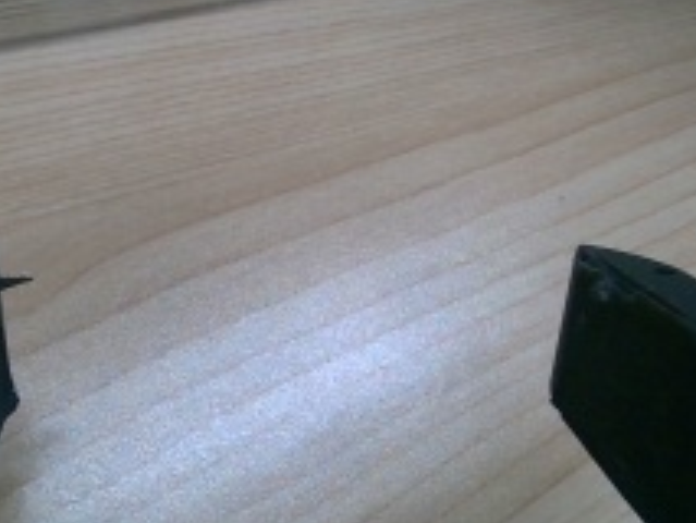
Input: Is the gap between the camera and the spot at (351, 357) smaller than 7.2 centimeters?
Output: No.
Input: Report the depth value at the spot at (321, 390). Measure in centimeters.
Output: About 12.9 centimeters.
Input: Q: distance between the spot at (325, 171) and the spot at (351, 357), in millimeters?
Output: About 46 millimeters.
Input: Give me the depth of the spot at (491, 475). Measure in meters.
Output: About 0.130 meters.
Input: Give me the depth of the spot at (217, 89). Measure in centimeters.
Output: About 16.5 centimeters.
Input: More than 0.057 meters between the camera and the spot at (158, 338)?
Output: Yes.
